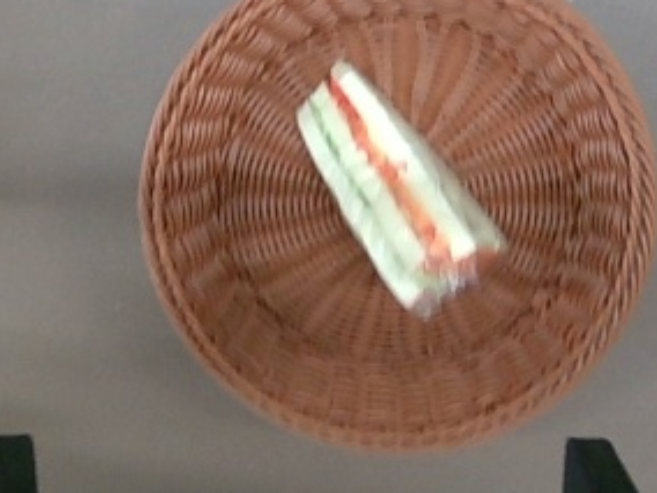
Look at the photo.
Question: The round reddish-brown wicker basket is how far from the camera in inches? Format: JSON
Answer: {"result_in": 21}

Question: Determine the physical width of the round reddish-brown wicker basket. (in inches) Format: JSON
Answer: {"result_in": 11}

